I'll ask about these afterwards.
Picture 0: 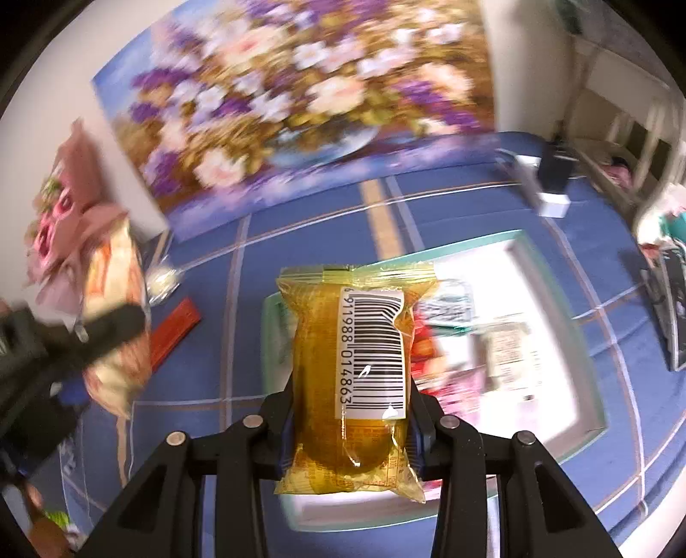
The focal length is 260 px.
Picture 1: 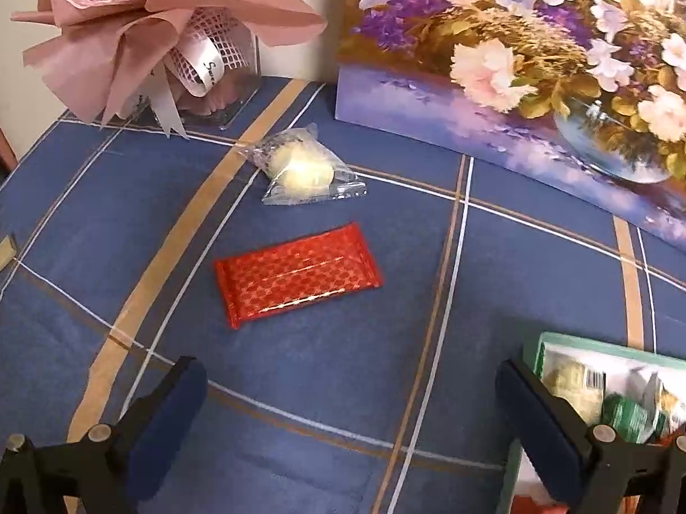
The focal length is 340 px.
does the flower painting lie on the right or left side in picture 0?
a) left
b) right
a) left
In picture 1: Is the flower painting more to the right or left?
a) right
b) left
a) right
